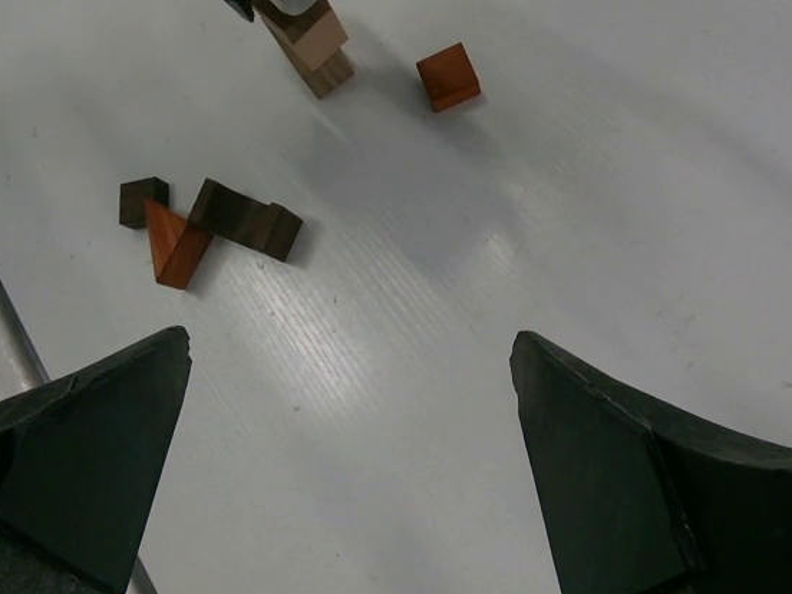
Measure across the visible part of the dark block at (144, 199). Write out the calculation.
True size ≈ 3.2 cm
Opposite edges: (144, 180), (144, 227)
Size in the image = 227 - 180 = 47 px
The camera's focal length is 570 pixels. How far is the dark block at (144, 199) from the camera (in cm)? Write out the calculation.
Depth = focal length * true size / size in the image = 570 * 3.2 / 47 = 38.8 cm
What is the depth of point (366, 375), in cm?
32.6
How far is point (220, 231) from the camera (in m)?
0.358
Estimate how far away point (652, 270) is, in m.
0.293
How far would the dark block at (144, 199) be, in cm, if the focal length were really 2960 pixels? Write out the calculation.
Depth = focal length * true size / size in the image = 2960 * 3.2 / 47 = 201.5 cm
